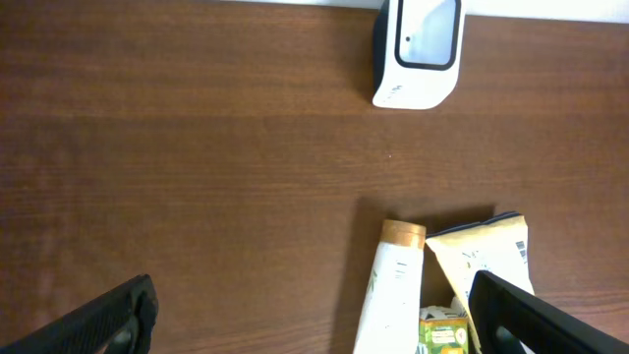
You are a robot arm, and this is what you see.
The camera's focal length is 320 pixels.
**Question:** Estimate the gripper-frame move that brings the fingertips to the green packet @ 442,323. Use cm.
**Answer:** Right 13.6 centimetres, down 21.7 centimetres, forward 16.6 centimetres

